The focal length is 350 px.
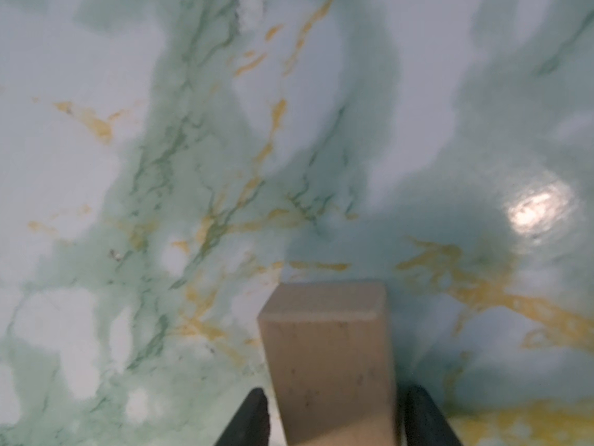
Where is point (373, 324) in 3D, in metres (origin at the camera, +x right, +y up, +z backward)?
(0.016, -0.019, -0.071)

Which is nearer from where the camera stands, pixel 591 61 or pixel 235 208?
pixel 591 61

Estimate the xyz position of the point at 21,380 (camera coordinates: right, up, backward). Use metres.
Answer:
(-0.100, -0.053, -0.140)

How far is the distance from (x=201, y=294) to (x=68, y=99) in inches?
2.33

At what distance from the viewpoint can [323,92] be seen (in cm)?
7.6

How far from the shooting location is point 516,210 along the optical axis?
7.1cm

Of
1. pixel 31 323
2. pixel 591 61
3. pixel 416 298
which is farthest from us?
pixel 31 323

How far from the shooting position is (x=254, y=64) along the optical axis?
78mm

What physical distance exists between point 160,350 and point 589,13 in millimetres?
132

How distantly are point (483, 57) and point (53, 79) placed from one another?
0.10 m

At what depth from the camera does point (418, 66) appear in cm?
6.8

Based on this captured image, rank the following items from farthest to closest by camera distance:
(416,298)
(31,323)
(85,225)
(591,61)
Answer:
(31,323)
(85,225)
(416,298)
(591,61)

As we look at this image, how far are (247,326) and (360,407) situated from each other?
0.125 feet

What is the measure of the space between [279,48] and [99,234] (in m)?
0.07

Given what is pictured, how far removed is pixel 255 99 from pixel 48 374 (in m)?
0.12

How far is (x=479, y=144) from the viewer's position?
0.07 m

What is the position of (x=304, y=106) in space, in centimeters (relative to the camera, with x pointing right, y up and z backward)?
(0.2, 2.5, -7.8)

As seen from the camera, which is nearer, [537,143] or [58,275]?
[537,143]

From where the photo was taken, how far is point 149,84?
3.43 inches

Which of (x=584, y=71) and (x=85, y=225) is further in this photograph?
(x=85, y=225)

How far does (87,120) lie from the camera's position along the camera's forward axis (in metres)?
0.10

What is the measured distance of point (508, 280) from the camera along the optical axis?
0.08 metres

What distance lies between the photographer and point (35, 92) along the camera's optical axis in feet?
0.32
